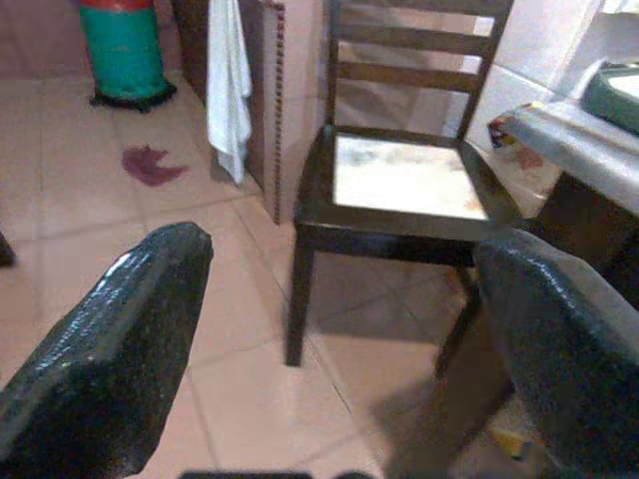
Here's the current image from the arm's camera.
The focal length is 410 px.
the point at (355, 359) range from camera: 922 mm.
the point at (269, 223) range from camera: 1232 mm.
the point at (99, 329) depth from viewpoint: 60 mm.
